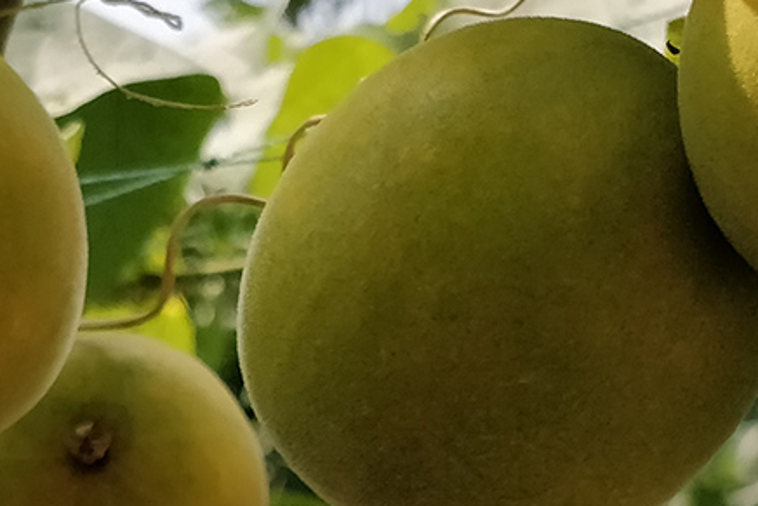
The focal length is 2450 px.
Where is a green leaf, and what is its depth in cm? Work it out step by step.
Location: (139, 171)
Edges: (94, 303), (169, 80)
Span in pixels = sqrt((169 - 94)**2 + (303 - 80)**2) = 235 px
True span ~ 6.0 cm
Depth = focal length * true span / span in pixels = 2450 * 6.0 / 235 = 62.6 cm
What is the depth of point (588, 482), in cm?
40.0
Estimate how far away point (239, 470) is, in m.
0.581
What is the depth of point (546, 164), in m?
0.389
